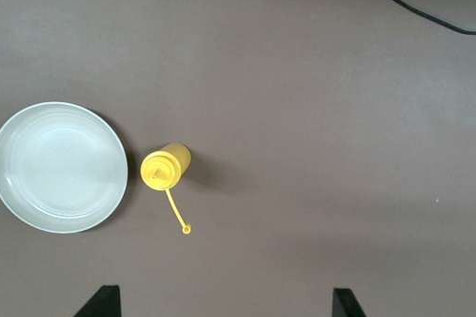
Grasp planning: width of the plate? [metres]
=> 0.198 m
Which of the two, the yellow squeeze bottle or the plate, is further from the camera?
=> The plate
